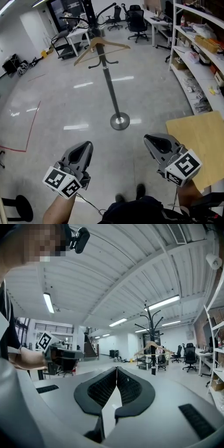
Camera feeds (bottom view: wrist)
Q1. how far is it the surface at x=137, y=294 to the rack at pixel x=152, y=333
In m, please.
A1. 1.84

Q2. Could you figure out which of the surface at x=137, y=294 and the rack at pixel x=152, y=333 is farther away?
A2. surface at x=137, y=294

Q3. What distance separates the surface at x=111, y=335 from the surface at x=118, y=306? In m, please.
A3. 3.81

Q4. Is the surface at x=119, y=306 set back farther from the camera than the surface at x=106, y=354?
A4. nope

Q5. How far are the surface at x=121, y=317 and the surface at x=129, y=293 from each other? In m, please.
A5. 1.86

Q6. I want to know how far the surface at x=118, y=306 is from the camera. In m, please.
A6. 2.62

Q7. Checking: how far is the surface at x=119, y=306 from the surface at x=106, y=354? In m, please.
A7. 4.72

